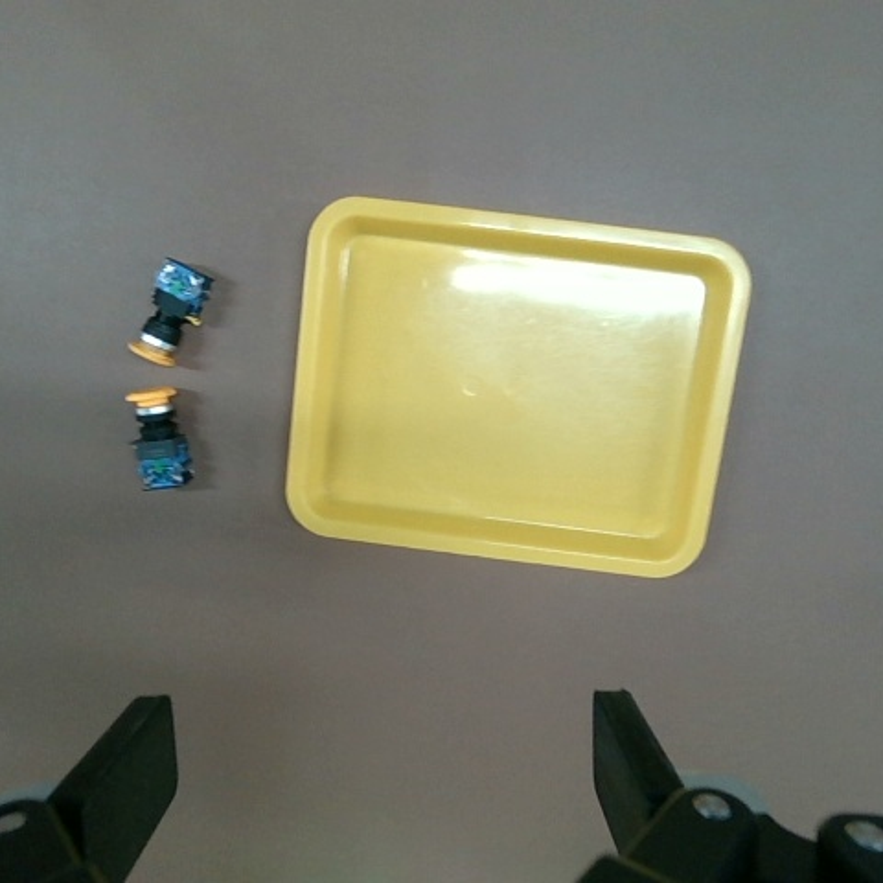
Moving forward 50 cm along where it's aimed, does the hand stay short of the yellow tray at <514, 378>? Return a boolean.
false

vertical distance from gripper axis to the yellow tray at <514, 378> (gripper frame), in centimeters? Use signs: + is up.
6.5

State whether the yellow tray at <514, 378> appears left or right of the gripper.
right

